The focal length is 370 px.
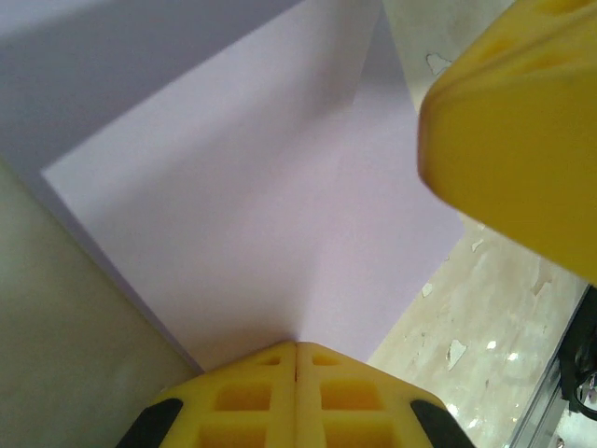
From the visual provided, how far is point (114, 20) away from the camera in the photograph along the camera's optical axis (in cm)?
6.0

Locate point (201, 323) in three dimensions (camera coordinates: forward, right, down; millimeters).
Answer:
(77, -19, 20)

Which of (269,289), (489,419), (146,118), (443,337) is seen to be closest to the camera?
(146,118)

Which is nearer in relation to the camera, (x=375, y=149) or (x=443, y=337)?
(x=375, y=149)

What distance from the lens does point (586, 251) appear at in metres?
0.044

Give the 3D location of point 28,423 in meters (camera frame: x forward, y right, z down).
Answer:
(0.060, -0.044, 0.032)

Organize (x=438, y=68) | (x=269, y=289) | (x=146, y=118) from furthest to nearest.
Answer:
(x=438, y=68)
(x=269, y=289)
(x=146, y=118)

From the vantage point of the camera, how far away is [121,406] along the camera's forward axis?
2.74 inches

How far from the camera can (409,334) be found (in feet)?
0.428

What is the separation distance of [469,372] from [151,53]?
17.7 centimetres

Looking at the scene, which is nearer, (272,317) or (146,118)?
(146,118)

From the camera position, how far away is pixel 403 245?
121 millimetres

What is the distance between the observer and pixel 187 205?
0.239ft

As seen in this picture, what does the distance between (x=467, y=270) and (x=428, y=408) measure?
0.107 m

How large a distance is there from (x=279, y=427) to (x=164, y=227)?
0.133ft

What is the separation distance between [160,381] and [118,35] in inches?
2.55

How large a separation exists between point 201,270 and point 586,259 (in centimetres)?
6.3

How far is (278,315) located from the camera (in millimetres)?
91

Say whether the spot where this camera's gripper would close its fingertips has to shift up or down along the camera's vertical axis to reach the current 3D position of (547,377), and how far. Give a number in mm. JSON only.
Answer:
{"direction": "down", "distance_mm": 69}

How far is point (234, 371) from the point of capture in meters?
0.075

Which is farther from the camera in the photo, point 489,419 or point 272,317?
point 489,419

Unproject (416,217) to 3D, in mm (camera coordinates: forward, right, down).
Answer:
(124, 42, -3)

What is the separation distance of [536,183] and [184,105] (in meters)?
0.059

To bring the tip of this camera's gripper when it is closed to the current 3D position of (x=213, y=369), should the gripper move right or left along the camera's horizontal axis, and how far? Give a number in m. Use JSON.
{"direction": "left", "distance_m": 0.018}

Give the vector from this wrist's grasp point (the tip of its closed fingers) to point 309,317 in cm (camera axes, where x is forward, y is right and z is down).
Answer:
(0.4, 0.4, -1.0)

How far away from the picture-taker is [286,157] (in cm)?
8.7

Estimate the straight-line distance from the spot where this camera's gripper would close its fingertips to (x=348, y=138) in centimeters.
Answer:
6.0
